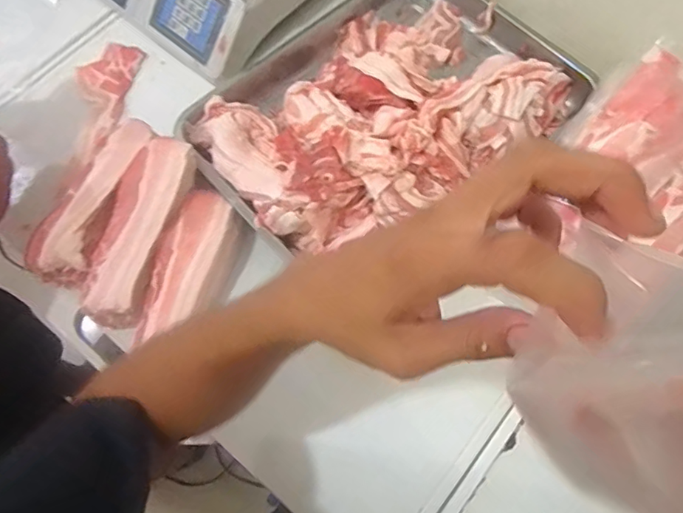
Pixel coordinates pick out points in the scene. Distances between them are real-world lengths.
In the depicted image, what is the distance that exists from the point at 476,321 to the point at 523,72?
53.1 centimetres

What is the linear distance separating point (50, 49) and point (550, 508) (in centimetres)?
87.9

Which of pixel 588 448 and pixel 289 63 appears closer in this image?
pixel 588 448

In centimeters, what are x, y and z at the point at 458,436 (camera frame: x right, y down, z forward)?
(12.2, 18.6, 52.5)

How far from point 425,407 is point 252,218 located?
0.920 feet

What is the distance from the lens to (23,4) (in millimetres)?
781

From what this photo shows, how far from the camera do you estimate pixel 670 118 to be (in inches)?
19.47

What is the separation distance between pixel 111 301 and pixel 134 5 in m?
0.46

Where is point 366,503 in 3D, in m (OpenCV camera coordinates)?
(0.025, 0.245, 0.508)

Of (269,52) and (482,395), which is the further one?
(269,52)

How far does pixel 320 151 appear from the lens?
1.910 ft

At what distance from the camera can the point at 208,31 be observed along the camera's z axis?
0.70 meters

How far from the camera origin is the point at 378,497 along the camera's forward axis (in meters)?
0.51

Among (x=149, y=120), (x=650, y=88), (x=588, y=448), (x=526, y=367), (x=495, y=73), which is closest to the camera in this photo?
(x=526, y=367)

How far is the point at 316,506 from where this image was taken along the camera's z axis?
1.654ft

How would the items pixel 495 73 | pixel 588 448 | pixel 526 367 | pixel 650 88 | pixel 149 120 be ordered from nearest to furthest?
1. pixel 526 367
2. pixel 588 448
3. pixel 650 88
4. pixel 495 73
5. pixel 149 120

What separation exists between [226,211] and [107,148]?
154 mm

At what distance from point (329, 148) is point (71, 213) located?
0.29m

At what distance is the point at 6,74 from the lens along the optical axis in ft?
2.42

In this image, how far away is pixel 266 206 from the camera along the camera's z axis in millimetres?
576

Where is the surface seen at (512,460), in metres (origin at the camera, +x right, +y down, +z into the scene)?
(0.172, 0.205, 0.508)

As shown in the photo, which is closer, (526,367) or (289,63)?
(526,367)

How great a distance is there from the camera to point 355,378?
21.71 inches
